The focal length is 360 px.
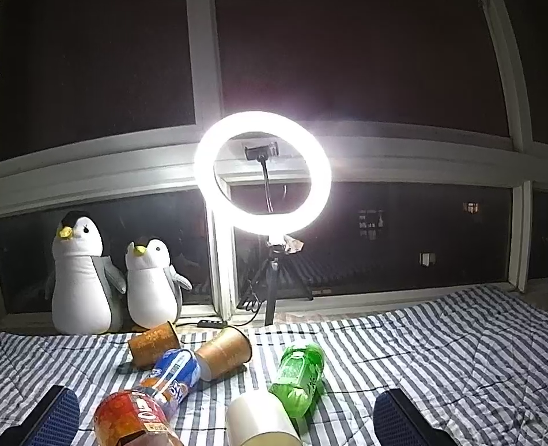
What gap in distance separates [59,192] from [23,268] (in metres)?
0.27

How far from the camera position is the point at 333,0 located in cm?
81.7

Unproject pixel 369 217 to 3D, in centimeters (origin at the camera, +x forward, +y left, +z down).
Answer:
(89.0, -24.3, -2.0)

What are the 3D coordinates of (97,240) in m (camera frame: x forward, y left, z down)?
(0.722, 0.390, 0.030)

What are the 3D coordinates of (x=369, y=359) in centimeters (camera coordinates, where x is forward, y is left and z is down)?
(56.7, -17.0, 22.6)

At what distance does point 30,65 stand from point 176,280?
72.4 cm

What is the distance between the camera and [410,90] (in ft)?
2.84

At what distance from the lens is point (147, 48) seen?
76.7 centimetres

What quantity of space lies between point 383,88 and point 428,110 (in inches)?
5.52

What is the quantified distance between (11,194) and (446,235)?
3.829 feet

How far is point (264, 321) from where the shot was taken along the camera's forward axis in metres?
0.79

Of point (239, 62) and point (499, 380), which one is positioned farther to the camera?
point (239, 62)

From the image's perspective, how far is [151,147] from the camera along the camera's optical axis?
0.76 m

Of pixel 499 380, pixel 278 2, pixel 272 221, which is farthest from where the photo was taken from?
pixel 278 2

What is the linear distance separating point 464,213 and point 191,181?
0.74 m

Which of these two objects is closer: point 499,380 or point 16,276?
point 499,380

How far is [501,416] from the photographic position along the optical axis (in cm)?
35.8

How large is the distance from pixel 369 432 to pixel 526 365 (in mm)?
327

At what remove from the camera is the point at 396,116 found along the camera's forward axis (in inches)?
34.12

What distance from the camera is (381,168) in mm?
838

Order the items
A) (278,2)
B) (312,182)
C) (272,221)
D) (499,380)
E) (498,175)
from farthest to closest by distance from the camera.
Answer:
1. (498,175)
2. (278,2)
3. (272,221)
4. (312,182)
5. (499,380)

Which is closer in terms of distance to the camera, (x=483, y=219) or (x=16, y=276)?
(x=16, y=276)

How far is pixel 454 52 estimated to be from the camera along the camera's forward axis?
872 mm
